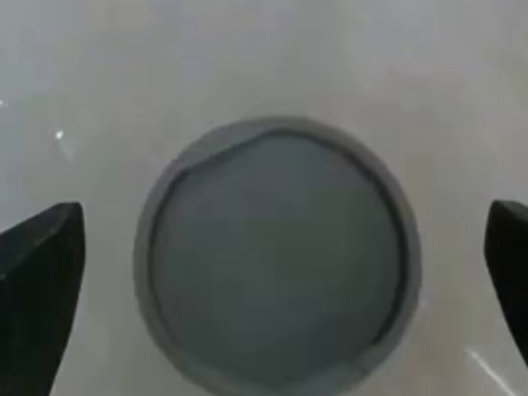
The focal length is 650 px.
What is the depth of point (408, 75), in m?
0.215
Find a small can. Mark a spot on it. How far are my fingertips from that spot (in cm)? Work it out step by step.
Where the fingertips would meet: pixel (305, 244), depth ≈ 10.9 cm
Small can: pixel (276, 261), depth ≈ 14.8 cm
Forward = object depth − fingertip depth = 14.8 − 10.9 = 3.9 cm
Right of the fingertips ≈ -0.3 cm
Down from the fingertips ≈ 1.1 cm
Total distance = √(forward² + right² + down²) = √(3.9² + (-0.3)² + 1.1²) = 4.1 cm
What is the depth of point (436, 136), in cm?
21.0
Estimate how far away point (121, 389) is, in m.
0.194
